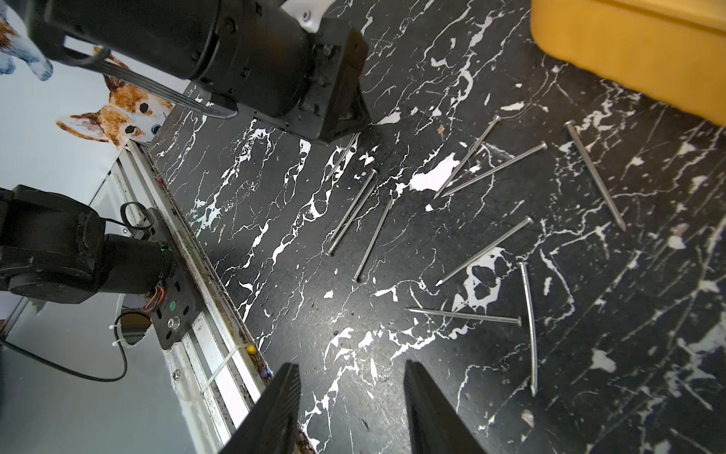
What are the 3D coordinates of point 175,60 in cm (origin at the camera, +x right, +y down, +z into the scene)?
(-9.2, -8.2, 13.3)

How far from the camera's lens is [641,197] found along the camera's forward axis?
153mm

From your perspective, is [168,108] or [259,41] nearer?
[259,41]

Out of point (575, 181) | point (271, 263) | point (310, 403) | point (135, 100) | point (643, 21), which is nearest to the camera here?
point (643, 21)

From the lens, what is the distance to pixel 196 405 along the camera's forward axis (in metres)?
0.260

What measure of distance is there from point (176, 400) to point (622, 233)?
0.411 meters

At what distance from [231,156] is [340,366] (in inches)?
11.16

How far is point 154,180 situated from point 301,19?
1.318 ft

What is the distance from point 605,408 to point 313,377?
0.189 meters

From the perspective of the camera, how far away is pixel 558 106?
18.5 centimetres

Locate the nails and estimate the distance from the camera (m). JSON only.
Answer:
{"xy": [484, 251], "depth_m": 0.180}

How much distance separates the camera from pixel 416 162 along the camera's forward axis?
0.734 feet

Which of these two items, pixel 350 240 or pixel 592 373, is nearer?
pixel 592 373

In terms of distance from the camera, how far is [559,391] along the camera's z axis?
14.8 cm

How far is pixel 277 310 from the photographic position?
0.818 ft

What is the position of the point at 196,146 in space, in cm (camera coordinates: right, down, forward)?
(-23.6, -11.9, 39.0)

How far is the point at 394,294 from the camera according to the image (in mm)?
204

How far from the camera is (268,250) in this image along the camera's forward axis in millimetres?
274
